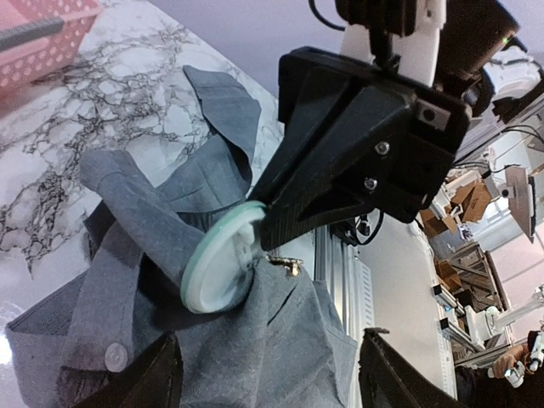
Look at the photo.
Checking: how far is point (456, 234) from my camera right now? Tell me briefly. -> From where the picture was taken, point (456, 234) is about 375.8 cm away.
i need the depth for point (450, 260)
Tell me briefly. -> Looking through the camera, point (450, 260) is about 340.6 cm away.
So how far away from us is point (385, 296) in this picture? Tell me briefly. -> The estimated depth of point (385, 296) from the camera is 49.8 cm.
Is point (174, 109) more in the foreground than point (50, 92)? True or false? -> False
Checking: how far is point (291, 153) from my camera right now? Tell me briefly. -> Seen from the camera, point (291, 153) lies at a depth of 10.3 cm.
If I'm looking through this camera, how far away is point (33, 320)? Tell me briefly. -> Point (33, 320) has a depth from the camera of 13.5 cm.
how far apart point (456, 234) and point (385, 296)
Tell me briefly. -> Taking depth into account, point (456, 234) and point (385, 296) are 419.5 cm apart.
